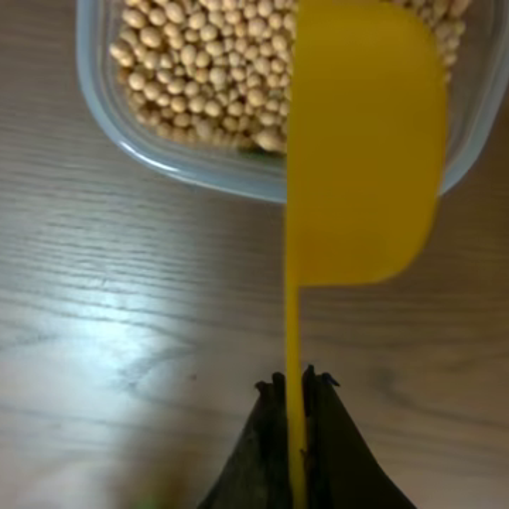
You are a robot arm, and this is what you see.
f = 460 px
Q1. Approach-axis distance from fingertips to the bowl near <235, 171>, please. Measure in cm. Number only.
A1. 11.0

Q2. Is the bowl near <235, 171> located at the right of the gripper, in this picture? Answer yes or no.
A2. No

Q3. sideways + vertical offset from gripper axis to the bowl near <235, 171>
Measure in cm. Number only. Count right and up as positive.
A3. (-2.0, 2.4)

